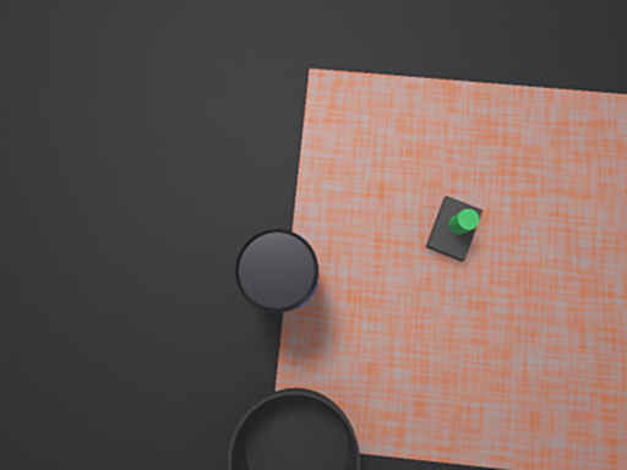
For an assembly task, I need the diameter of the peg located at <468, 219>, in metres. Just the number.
0.022
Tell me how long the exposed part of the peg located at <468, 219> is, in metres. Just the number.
0.032
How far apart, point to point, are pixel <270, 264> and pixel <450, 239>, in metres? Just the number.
0.215
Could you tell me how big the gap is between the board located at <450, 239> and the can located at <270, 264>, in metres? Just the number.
0.124
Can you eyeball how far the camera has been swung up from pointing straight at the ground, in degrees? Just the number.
9
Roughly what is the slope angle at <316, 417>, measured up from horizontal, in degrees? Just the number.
0
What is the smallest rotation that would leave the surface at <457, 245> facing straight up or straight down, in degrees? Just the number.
0
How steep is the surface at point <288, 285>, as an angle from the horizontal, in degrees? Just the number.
0
